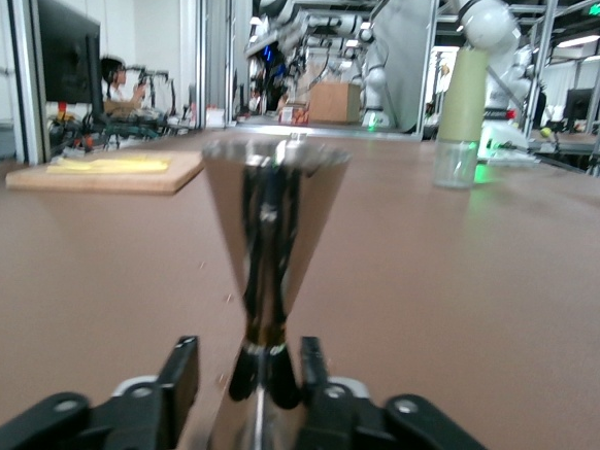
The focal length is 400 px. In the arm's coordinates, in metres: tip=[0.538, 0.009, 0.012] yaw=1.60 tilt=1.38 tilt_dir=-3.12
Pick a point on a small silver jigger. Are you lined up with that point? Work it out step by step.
Small silver jigger: at (273, 187)
Going straight down, the gripper lands at: (248, 410)
Gap right in the image ≈ 0.008 m
Gap up in the image ≈ -0.032 m (measured in the arm's xy plane; from this camera angle, the point appears above the landing spot)
Image right, in the arm's axes = (cos(yaw), sin(yaw)) = (cos(1.60), sin(1.60)) = (-0.029, 1.000)
Image up, in the arm's axes = (-sin(yaw), cos(yaw)) = (-1.000, -0.029)
Move = gap right × image right + gap up × image up = 0.008 × (-0.029, 1.000) + (-0.032) × (-1.000, -0.029) = (0.032, 0.009) m
Target = tip + move = (0.538, 0.009) + (0.032, 0.009) = (0.570, 0.018) m
Length of the move = √(0.032² + 0.009²) = 0.033 m
Lined up (within 0.02 m)? 0.033 ≥ 0.02, so no
